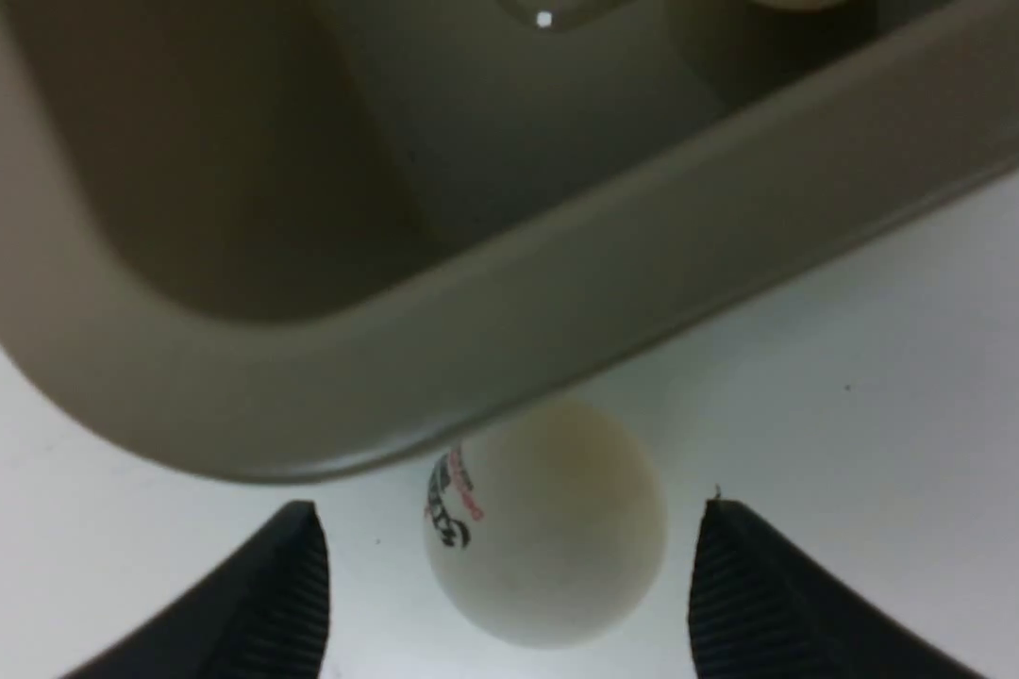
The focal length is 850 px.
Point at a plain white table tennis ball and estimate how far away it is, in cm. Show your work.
Position in the image: (543, 507)
Opposite edges: (440, 583), (655, 475)
Apparent size = √((655 - 440)² + (583 - 475)²) = 241 px
True size ≈ 3.7 cm
Distance = focal length × true size / apparent size = 850 × 3.7 / 241 = 13.0 cm
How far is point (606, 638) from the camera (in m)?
0.16
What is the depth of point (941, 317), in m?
0.15
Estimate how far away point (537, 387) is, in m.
0.07
